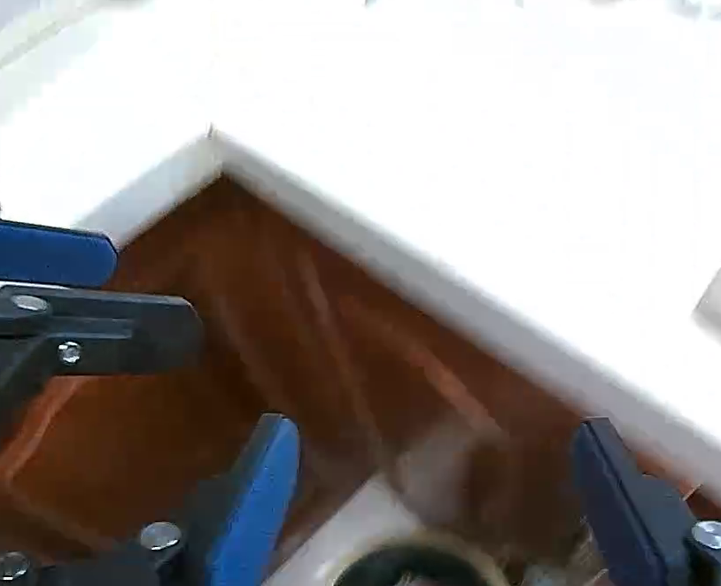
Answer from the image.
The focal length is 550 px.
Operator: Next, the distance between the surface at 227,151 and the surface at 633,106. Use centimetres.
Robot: 27.1 cm
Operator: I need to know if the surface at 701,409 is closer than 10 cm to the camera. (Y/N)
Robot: N
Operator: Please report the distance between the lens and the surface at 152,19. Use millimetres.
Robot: 565 mm
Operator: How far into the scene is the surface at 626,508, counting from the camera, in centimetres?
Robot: 8.0 cm
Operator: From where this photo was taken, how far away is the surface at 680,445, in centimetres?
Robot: 19.2 cm
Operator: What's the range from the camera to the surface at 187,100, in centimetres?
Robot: 39.5 cm
